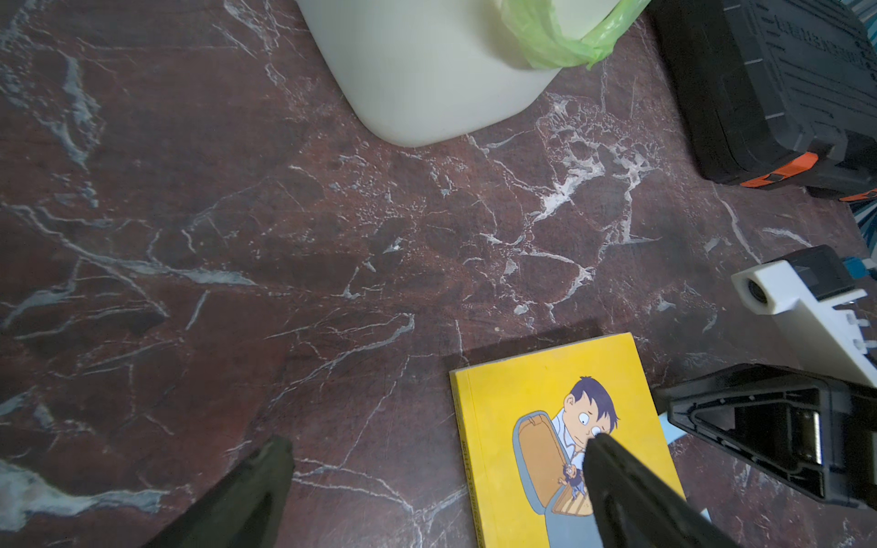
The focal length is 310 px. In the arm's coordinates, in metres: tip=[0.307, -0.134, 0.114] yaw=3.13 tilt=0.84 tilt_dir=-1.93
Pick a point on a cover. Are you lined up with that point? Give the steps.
Cover: pixel (560, 426)
Where the gripper would land if lowered vertically: (378, 412)
Offset right in the image: about 0.117 m
Offset up in the image: about -0.011 m
Image right, in the arm's axes = (cos(yaw), sin(yaw)) = (cos(3.13), sin(3.13)) = (-1.000, 0.012)
Image up, in the arm's axes = (-sin(yaw), cos(yaw)) = (-0.012, -1.000)
Move = offset right * image right + offset up * image up = 0.117 * (-1.000, 0.012) + (-0.011) * (-0.012, -1.000) = (-0.117, 0.012) m
Goal = tip + move = (0.307, -0.134) + (-0.117, 0.012) = (0.190, -0.122) m
Distance to move = sqrt((-0.117)^2 + 0.012^2) = 0.118 m
Lined up (within 0.02 m)? 0.118 >= 0.02, so no
